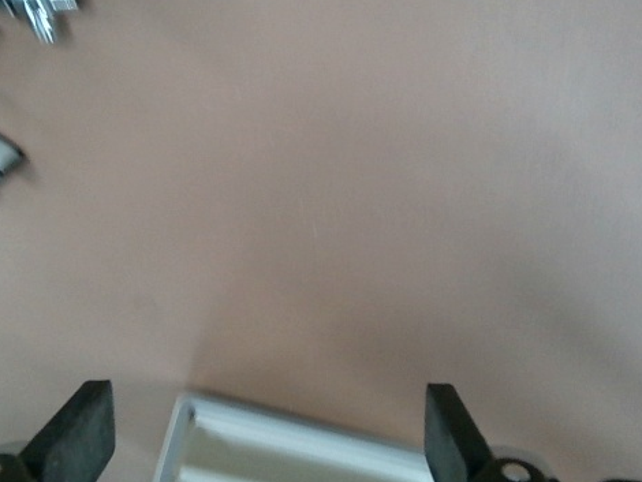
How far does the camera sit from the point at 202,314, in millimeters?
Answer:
Somewhere near 486 millimeters.
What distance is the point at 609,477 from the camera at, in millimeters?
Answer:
573 millimeters from the camera.
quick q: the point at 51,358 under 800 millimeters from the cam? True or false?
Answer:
True
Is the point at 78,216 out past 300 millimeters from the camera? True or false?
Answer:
True
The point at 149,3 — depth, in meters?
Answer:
Its depth is about 0.354 meters.
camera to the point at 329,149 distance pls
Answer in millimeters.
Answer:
Its depth is about 403 millimeters.
